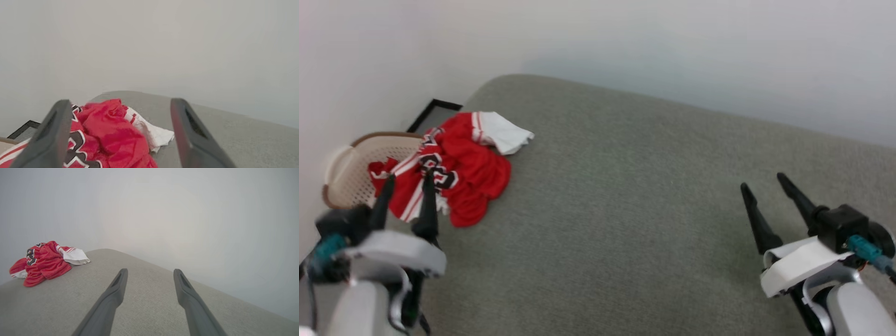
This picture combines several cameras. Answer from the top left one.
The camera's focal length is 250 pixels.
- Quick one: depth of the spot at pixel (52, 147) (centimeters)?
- About 7.9 centimeters from the camera.
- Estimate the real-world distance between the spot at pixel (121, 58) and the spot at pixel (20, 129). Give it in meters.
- My estimate is 0.533 meters.
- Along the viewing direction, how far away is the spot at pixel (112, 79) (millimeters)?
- The spot at pixel (112, 79) sits about 750 millimeters away.
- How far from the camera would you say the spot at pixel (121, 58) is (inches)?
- I'd say 27.8 inches.
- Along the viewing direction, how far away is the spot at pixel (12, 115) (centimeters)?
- I'd say 85.9 centimeters.
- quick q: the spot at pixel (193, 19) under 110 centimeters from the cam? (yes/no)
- yes
